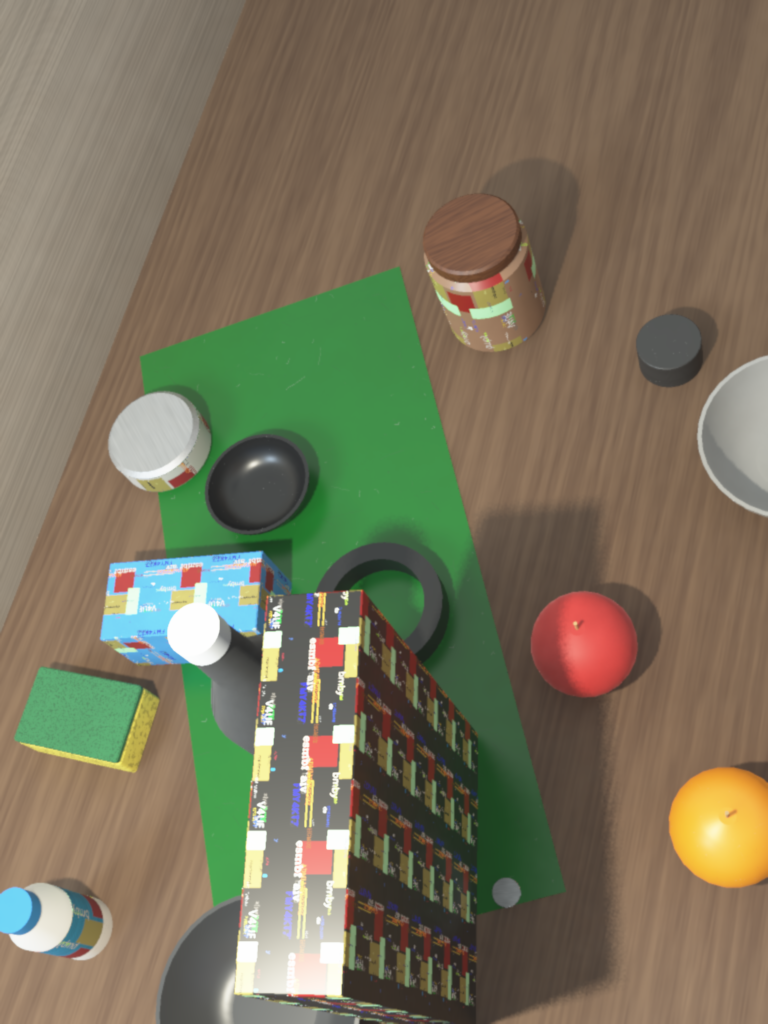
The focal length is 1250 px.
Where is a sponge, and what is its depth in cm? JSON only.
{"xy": [87, 718], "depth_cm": 97.3}
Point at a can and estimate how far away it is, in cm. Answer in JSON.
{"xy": [159, 441], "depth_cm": 106.5}
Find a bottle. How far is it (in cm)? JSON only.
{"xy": [55, 921], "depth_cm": 86.6}
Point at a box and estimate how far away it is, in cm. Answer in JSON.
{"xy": [358, 824], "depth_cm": 61.8}
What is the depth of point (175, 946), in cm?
87.4
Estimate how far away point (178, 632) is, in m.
0.677
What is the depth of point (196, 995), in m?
0.880
